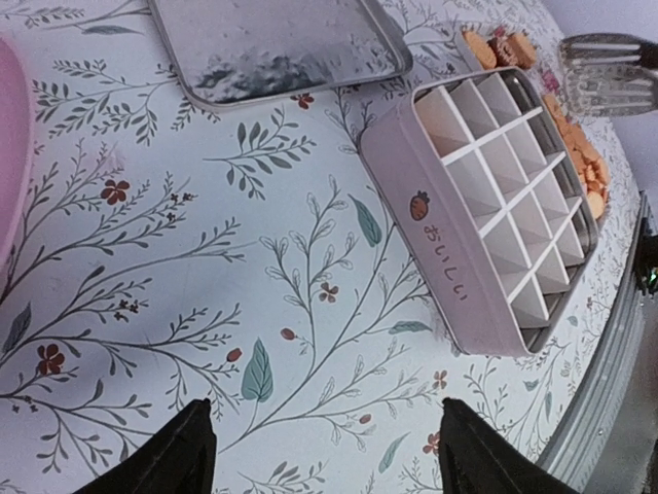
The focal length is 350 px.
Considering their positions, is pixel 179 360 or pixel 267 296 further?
pixel 267 296

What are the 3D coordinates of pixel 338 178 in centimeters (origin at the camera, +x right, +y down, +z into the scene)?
(0.8, -3.9, 21.3)

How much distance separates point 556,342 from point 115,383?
0.37m

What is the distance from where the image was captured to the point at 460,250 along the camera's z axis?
0.19 meters

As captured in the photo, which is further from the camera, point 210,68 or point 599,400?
point 599,400

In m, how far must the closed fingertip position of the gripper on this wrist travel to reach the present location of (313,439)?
0.10

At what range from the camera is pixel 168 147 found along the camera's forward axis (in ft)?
0.56

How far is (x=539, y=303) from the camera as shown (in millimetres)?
205

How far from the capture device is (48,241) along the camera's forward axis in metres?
0.14

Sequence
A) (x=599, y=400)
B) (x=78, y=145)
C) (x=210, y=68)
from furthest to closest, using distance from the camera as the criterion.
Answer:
(x=599, y=400) > (x=210, y=68) > (x=78, y=145)

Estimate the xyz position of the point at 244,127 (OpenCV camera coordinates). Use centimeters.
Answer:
(-4.7, -6.7, 19.2)

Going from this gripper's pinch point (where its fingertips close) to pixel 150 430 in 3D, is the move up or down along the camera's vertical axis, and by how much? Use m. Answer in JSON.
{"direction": "down", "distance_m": 0.040}

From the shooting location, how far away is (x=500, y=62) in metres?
0.32

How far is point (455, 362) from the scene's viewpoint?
227mm

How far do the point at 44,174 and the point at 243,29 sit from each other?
6.04 inches

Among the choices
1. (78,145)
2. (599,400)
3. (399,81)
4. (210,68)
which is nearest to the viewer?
(78,145)

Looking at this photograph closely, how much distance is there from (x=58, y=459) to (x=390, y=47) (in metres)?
0.36

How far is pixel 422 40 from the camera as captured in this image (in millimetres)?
284

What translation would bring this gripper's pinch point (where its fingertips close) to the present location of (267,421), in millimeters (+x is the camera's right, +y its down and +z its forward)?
(-31, 42, 73)

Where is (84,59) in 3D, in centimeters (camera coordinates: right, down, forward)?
(-14.3, -10.9, 15.5)

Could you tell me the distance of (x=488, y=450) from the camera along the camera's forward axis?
0.206ft

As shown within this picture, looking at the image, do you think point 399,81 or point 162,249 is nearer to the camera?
point 162,249

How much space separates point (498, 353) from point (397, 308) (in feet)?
0.24

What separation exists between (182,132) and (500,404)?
30.0 cm

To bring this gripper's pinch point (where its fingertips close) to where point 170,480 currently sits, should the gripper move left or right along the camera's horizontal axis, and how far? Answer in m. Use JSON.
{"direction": "left", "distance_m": 0.036}

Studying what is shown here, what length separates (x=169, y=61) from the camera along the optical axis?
0.18 metres

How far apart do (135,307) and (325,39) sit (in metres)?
0.22
